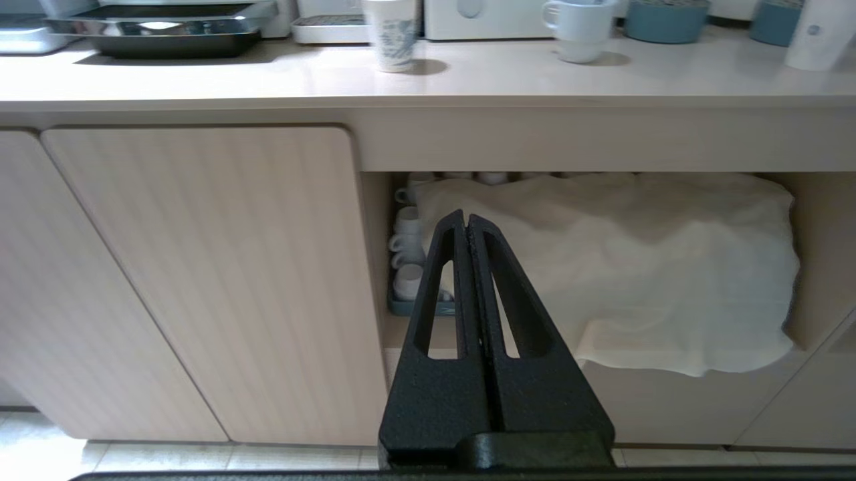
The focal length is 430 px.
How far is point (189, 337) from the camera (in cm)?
81.3
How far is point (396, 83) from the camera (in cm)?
56.0
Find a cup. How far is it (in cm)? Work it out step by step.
Pixel: (384, 21)
Edges: (368, 36), (414, 36)
Size in the image = 414 - 368 = 46 px
Real size: about 6.0 cm
Depth = focal length * real size / size in the image = 430 * 6.0 / 46 = 56.1 cm
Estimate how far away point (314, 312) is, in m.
0.757
